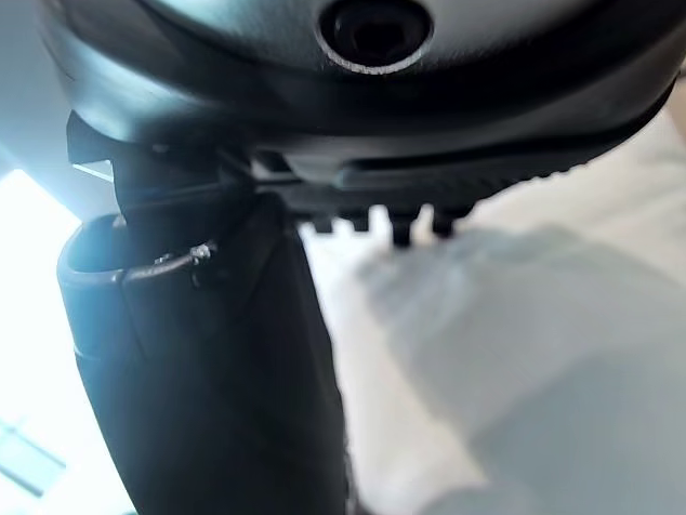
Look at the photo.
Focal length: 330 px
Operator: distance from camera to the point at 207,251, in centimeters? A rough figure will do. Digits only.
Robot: 6
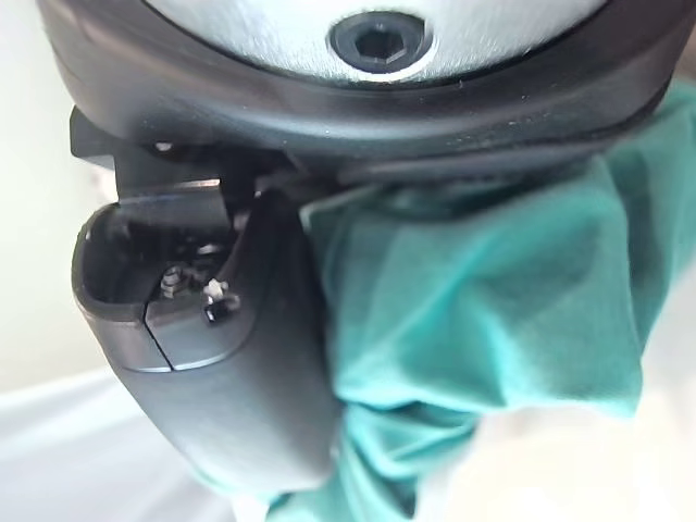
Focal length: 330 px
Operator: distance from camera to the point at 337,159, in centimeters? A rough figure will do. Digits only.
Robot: 6
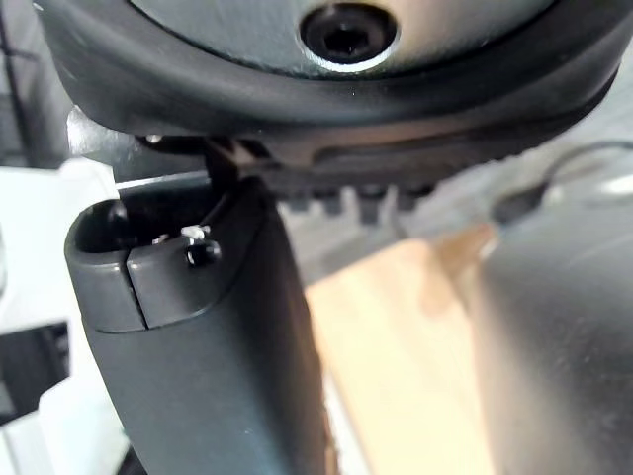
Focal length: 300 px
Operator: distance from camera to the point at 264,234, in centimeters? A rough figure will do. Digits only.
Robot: 6
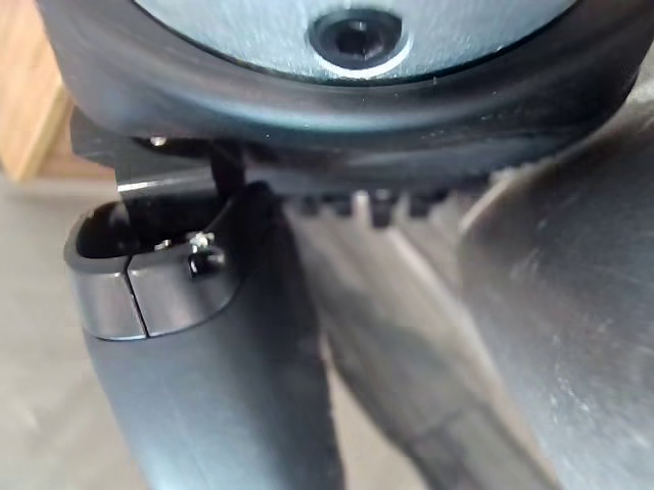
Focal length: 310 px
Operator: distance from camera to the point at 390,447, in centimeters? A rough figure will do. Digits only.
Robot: 47
